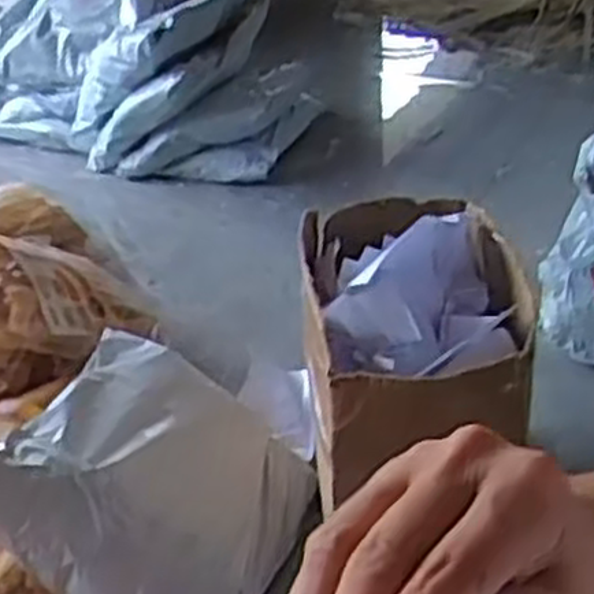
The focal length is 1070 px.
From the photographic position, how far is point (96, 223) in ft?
6.335

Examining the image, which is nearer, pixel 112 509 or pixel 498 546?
pixel 498 546

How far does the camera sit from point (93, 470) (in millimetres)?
1012

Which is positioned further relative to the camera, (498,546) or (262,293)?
(262,293)

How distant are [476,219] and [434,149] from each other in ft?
3.524

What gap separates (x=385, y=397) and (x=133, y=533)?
26.1cm

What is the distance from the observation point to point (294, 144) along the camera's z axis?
79.56 inches

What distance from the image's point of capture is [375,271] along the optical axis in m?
1.103

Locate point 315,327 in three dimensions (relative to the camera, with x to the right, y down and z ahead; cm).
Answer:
(1.8, 2.9, 101.8)

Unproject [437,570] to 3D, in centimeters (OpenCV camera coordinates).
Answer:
(3.5, 6.9, 26.5)

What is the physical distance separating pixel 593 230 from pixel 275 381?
0.460m

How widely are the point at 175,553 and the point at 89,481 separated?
0.343ft

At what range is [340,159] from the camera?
2079mm

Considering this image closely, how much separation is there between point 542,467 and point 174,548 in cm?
75.1

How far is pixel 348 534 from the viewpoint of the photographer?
0.285 m

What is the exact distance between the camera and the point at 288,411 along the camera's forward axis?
53.33 inches

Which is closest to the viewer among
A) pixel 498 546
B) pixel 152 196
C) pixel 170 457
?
pixel 498 546

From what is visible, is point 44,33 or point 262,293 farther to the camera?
point 44,33

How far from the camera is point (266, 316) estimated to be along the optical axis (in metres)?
1.593

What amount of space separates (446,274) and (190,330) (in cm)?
48.4

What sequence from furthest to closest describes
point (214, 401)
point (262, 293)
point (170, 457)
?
1. point (262, 293)
2. point (214, 401)
3. point (170, 457)

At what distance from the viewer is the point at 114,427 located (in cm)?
108.3

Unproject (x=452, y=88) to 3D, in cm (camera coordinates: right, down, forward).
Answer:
(35.1, -47.1, 241.4)
